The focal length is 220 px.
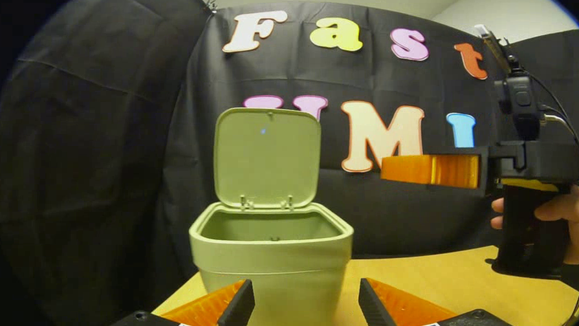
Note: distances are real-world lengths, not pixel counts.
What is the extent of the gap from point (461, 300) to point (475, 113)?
2.654ft

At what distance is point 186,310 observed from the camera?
0.079m

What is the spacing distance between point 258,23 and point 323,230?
103.4cm

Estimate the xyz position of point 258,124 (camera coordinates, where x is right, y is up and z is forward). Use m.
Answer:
(-0.054, 0.074, 0.365)

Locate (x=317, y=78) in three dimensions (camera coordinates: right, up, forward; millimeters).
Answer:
(101, 372, 781)

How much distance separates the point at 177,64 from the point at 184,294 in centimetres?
93.3

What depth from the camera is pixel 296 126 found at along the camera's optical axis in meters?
0.376

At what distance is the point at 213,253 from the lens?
199 mm

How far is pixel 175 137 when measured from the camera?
831 millimetres

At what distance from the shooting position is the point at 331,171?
2.540 ft

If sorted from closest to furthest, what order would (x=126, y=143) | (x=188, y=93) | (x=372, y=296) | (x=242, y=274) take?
(x=372, y=296)
(x=242, y=274)
(x=126, y=143)
(x=188, y=93)

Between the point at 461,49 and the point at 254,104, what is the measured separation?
1.044 meters

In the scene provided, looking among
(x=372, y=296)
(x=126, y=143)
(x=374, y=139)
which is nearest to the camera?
(x=372, y=296)

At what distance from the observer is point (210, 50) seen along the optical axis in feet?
2.728

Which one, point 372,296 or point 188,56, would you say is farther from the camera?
point 188,56

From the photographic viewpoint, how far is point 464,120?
0.668 metres

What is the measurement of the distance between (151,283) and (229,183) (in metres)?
0.722

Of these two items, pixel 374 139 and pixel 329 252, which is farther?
pixel 374 139

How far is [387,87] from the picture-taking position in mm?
754

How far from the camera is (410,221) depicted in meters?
0.720

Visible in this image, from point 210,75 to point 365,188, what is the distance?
0.827 metres

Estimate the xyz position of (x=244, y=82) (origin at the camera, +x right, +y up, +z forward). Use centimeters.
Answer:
(-18.7, 37.1, 81.4)

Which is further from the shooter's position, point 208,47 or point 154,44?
point 208,47
